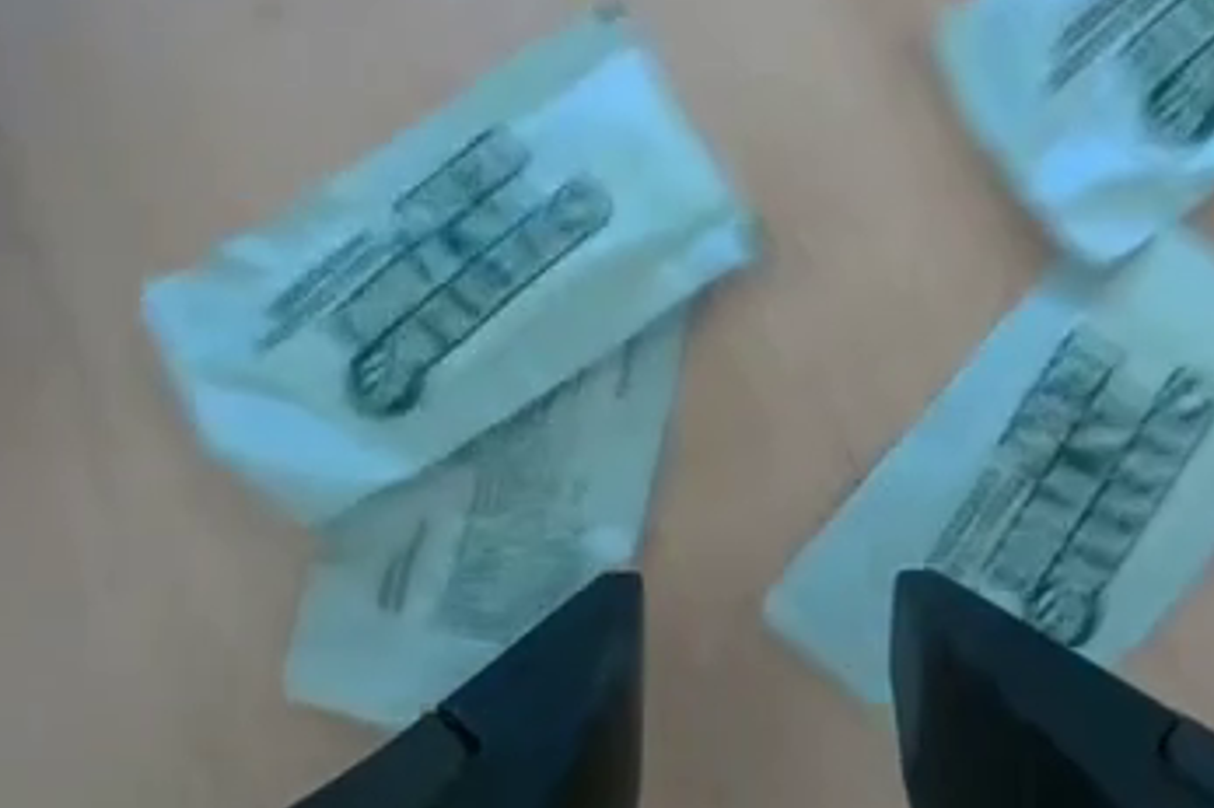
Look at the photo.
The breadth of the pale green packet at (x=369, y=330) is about 3 cm.
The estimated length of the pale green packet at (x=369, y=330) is 7 cm.
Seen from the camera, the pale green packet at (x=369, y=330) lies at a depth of 13 cm.
